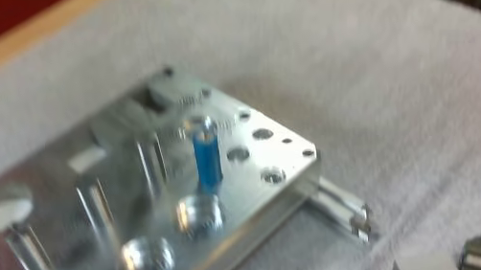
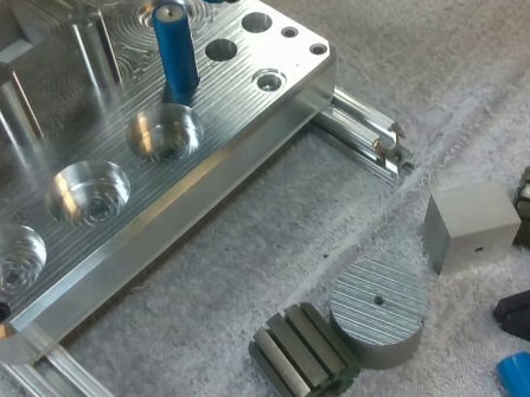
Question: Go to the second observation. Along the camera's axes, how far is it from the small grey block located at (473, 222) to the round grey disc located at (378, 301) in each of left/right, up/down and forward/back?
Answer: 0.049 m to the left, 0.039 m down, 0.016 m back.

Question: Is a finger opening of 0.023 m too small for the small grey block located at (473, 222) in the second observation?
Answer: Yes.

